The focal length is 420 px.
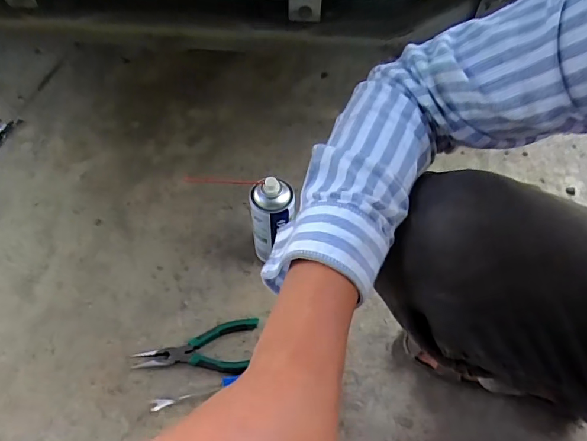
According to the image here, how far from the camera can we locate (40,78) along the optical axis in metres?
0.956

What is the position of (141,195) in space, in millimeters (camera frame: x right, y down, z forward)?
(-293, -48, 794)

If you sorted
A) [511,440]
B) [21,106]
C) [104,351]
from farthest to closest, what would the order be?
[21,106] > [104,351] > [511,440]

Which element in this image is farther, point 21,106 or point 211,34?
point 21,106

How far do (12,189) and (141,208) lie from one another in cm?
27.1

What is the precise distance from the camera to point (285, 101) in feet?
3.110

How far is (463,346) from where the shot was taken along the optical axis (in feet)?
0.957

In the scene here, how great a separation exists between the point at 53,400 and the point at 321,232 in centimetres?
56.0

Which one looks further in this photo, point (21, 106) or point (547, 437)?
point (21, 106)

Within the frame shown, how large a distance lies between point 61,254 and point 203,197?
0.268 m

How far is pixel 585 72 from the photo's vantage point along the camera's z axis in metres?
0.230

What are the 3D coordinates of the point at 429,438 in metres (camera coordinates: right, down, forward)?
(0.183, 0.293, 0.584)

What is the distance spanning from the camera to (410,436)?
0.585 m

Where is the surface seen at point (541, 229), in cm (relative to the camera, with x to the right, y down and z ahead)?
(15.0, 0.5, 26.6)

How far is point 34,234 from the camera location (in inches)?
29.34

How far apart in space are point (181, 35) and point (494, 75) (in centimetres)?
50.1

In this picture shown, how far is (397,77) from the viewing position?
1.002 feet

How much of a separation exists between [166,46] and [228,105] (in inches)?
10.21

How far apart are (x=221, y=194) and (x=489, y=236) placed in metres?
0.597

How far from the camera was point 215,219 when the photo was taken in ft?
2.538

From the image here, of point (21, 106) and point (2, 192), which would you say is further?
point (21, 106)

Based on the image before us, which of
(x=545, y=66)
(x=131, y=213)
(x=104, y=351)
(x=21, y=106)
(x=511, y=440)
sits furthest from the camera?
(x=21, y=106)

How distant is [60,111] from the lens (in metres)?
0.915
